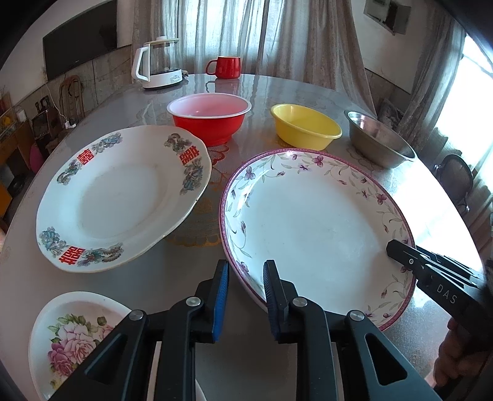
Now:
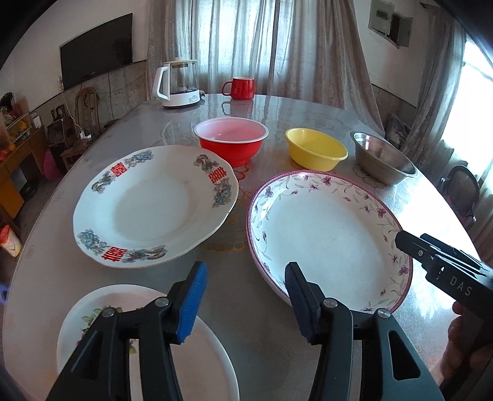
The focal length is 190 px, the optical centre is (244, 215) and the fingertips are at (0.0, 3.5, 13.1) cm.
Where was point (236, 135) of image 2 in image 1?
[215, 111]
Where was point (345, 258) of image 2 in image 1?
[341, 252]
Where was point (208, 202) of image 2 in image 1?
[177, 188]
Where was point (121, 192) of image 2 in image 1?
[87, 181]
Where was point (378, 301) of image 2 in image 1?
[379, 304]
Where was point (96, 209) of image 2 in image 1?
[61, 203]
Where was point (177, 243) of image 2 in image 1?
[136, 240]
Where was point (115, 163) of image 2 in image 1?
[82, 150]
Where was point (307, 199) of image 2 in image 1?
[296, 182]
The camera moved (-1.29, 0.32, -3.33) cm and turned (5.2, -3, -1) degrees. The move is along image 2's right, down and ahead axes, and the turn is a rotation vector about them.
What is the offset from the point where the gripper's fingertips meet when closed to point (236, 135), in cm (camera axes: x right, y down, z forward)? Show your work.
In image 1: (215, 111)
Lens distortion: too large to triangulate
Depth: about 30.9 cm
Right of the camera: about -1.4 cm
Down from the camera: about -13.9 cm
Offset = (right, down, depth) - fingertips = (-1.4, -13.9, 30.9) - (0.0, 3.5, 13.1) = (-1.4, -17.4, 17.8) cm
Between the fingers? no
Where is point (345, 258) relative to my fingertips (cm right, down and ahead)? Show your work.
In image 1: (341, 252)
Lens distortion: too large to triangulate
Depth: about 17.7 cm
Right of the camera: about 10.7 cm
Down from the camera: about 4.5 cm
Offset = (right, down, depth) - fingertips = (10.7, 4.5, 17.7) - (0.0, 3.5, 13.1) = (10.7, 1.0, 4.6) cm
Between the fingers? no
